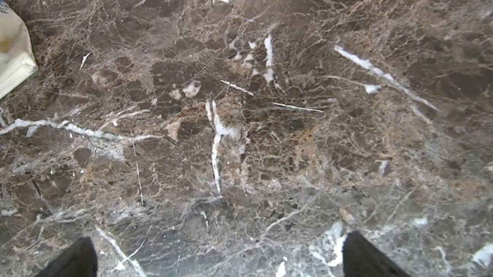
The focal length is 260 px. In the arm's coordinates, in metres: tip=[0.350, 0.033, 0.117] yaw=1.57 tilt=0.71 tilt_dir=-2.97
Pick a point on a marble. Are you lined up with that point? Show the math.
Marble: at (288, 85)
Where the gripper would land if lowered straight down: (239, 207)
Gap right in the image ≈ 0.042 m
Gap up in the image ≈ 0.089 m
Image right, in the arm's axes = (cos(yaw), sin(yaw)) = (cos(1.57), sin(1.57)) = (0.001, 1.000)
Image up, in the arm's axes = (-sin(yaw), cos(yaw)) = (-1.000, 0.001)
Move = gap right × image right + gap up × image up = 0.042 × (0.001, 1.000) + 0.089 × (-1.000, 0.001) = (-0.089, 0.042) m
Target = tip + move = (0.350, 0.033) + (-0.089, 0.042) = (0.261, 0.075) m
Distance to move = √((-0.089)² + 0.042²) = 0.098 m
Lined up (within 0.02 m)? 0.098 ≥ 0.02, so no
